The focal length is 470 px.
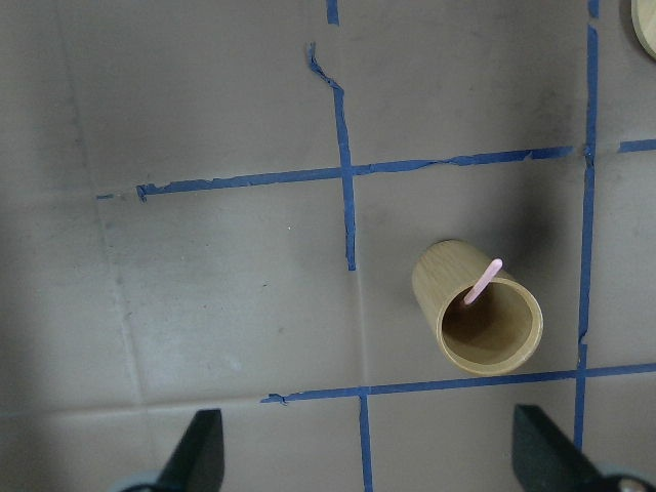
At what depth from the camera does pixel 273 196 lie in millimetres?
471

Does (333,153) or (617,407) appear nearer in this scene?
(333,153)

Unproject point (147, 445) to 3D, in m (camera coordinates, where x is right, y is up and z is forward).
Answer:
(-0.213, -0.231, 0.539)

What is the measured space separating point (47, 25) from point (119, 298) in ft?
0.888

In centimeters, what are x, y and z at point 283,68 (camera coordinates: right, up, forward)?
(-4.7, 16.3, 44.3)

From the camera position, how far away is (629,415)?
1.730ft

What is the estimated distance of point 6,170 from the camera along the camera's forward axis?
0.467 metres

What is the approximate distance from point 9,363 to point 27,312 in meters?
0.067

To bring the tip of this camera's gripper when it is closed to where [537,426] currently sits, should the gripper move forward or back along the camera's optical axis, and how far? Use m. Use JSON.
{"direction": "back", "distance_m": 0.030}

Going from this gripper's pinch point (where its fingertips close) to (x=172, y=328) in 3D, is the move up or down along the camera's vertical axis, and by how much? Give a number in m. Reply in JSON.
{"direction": "down", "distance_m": 0.031}

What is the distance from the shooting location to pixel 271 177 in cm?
46.7

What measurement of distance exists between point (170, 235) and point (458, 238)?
0.959ft

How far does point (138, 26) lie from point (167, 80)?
0.053m

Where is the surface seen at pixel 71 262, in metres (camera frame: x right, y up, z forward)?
(-0.272, -0.021, 0.489)

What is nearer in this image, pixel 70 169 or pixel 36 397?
pixel 70 169

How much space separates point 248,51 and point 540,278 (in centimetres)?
36.7

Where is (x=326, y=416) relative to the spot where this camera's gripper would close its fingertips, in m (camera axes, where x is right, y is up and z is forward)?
(-0.019, -0.134, 0.369)

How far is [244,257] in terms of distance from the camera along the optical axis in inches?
19.14

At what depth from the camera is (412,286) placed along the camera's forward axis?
491 mm

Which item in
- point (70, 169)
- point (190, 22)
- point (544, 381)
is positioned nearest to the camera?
point (190, 22)

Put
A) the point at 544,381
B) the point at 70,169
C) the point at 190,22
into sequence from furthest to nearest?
the point at 544,381 > the point at 70,169 > the point at 190,22

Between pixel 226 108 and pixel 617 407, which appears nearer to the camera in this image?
pixel 226 108

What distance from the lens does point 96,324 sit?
50.5 cm

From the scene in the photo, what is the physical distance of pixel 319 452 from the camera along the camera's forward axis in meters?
0.540

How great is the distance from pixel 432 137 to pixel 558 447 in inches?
14.69

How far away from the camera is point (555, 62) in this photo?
0.441m

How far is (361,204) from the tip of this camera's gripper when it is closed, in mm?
329
